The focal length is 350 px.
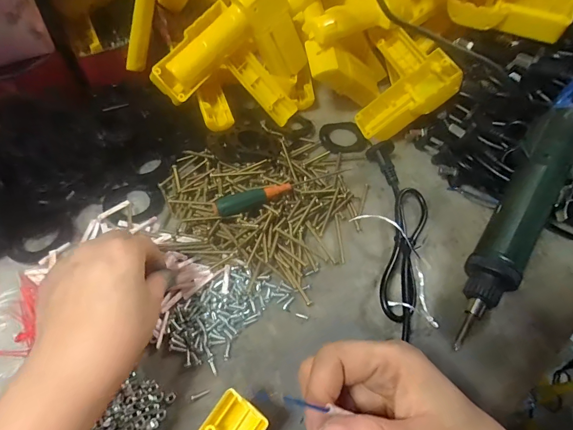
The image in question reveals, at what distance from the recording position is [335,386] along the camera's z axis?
169mm

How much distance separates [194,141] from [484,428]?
0.35 m

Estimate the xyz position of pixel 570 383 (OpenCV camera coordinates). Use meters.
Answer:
(0.833, 0.494, 1.041)

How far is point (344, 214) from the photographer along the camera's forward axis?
36.7 centimetres

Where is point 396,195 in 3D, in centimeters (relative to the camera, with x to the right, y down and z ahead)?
(11.7, -2.1, 37.6)

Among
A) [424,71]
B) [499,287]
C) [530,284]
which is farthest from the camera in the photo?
[424,71]

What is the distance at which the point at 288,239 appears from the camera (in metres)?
0.34

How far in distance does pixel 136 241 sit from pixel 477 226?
0.33 metres

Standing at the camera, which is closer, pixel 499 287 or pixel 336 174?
pixel 499 287

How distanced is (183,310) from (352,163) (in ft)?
0.81

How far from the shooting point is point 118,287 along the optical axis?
21.3 centimetres

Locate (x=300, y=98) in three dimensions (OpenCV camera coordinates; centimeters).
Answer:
(1.8, -15.3, 46.1)

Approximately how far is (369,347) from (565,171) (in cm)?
27.3

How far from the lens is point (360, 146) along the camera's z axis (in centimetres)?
42.0

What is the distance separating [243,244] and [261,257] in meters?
0.02

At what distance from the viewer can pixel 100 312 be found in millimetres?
204

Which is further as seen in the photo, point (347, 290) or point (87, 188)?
point (87, 188)

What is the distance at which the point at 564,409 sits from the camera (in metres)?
1.01

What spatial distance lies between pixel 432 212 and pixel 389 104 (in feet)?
0.46

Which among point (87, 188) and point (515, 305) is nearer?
point (515, 305)

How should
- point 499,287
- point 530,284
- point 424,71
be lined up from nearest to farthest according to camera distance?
1. point 499,287
2. point 530,284
3. point 424,71

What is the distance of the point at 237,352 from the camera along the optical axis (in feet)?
0.93

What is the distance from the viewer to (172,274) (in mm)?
294
